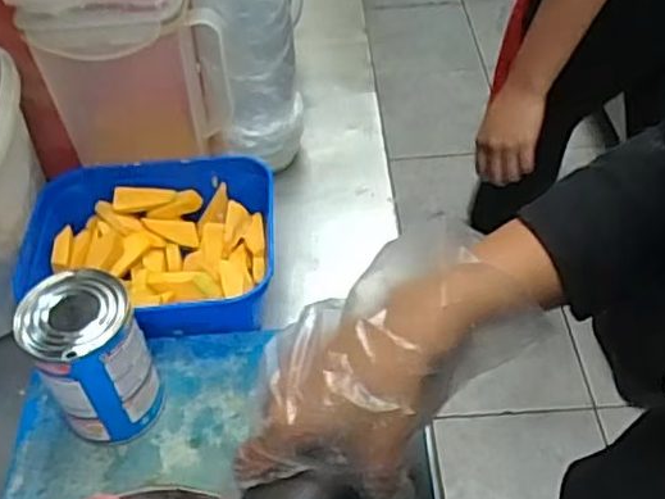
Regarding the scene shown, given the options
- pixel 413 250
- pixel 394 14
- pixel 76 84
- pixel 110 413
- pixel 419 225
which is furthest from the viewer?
pixel 394 14

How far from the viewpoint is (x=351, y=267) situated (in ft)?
2.201

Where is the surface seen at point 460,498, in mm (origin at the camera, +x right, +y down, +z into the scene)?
(236, 457, 1376)

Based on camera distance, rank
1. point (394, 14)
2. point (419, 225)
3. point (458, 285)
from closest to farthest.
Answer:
point (458, 285), point (419, 225), point (394, 14)

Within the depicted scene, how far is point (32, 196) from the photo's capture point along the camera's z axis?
24.55 inches

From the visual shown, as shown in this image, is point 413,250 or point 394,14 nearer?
point 413,250

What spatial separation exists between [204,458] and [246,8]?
13.73 inches

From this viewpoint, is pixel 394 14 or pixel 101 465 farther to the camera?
pixel 394 14

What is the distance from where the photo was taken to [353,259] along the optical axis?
2.220 ft

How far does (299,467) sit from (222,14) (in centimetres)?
37.1

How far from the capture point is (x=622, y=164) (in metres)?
0.391

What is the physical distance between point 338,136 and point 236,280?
23.9cm

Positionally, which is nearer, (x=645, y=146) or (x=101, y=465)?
(x=645, y=146)

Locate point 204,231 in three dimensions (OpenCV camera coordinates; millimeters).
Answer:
(-112, -16, 653)

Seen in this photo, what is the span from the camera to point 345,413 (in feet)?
1.207

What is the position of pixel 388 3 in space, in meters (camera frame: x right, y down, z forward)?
(0.190, -0.830, 2.554)

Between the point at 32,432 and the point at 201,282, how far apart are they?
0.556ft

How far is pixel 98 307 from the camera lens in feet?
1.620

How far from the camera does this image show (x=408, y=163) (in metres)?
1.978

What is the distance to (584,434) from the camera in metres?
1.413

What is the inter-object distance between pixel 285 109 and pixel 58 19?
213 millimetres

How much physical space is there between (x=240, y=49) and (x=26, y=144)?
7.77 inches

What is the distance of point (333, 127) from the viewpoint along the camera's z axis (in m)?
0.804
